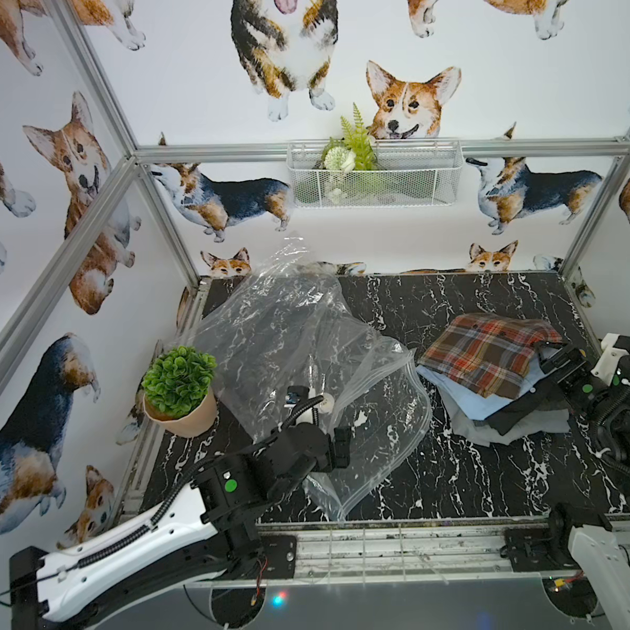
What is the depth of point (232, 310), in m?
1.136
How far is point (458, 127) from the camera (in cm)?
92.8
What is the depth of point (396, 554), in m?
0.764
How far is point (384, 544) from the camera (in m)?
0.777
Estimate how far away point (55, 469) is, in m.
0.690
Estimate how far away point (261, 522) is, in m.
0.796
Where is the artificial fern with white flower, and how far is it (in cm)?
(355, 151), 83.2 cm
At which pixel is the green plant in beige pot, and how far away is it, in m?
(179, 397), 0.825 m
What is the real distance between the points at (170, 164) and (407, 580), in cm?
106.5
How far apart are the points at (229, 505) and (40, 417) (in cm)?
42.0
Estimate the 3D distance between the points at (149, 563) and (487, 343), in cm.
72.6
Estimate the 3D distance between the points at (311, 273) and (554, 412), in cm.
79.0
